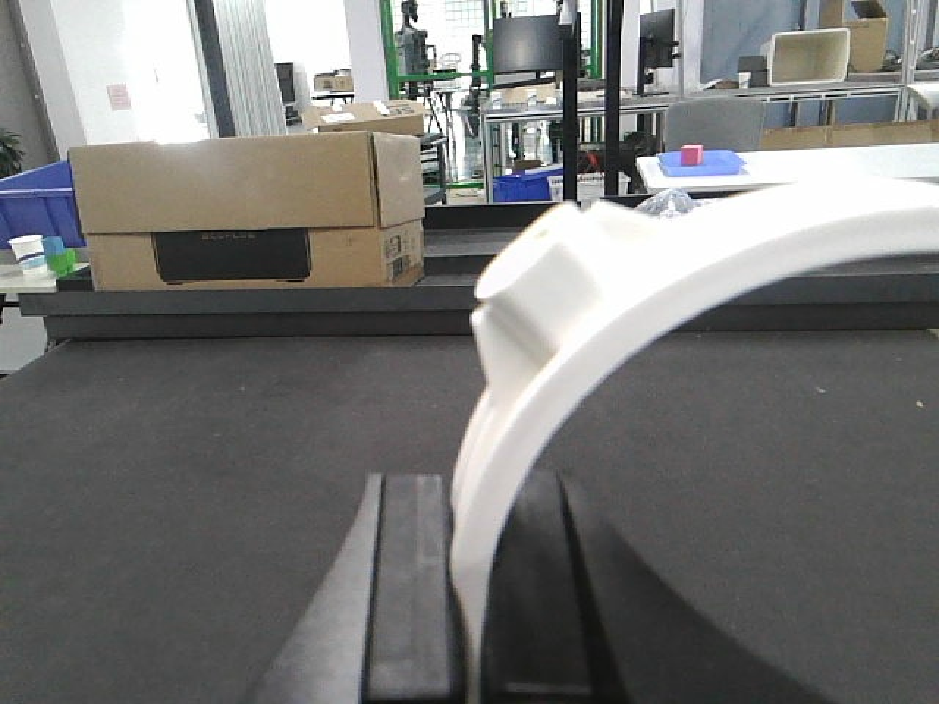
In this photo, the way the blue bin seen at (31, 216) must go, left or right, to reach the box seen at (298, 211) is right.
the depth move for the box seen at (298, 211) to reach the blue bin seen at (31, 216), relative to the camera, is farther
